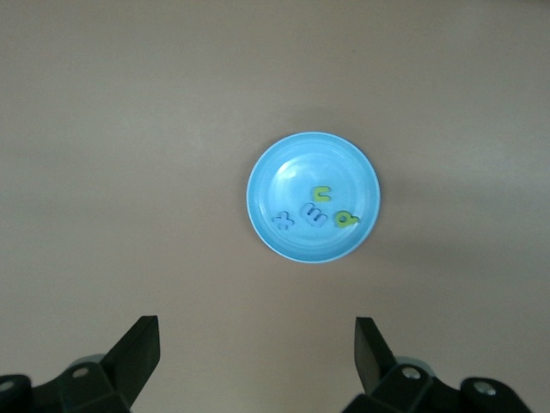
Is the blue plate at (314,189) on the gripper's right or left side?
Right
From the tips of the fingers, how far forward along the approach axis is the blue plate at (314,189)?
36.7 centimetres
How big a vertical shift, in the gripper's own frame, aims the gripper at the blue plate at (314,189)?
6.2 centimetres up
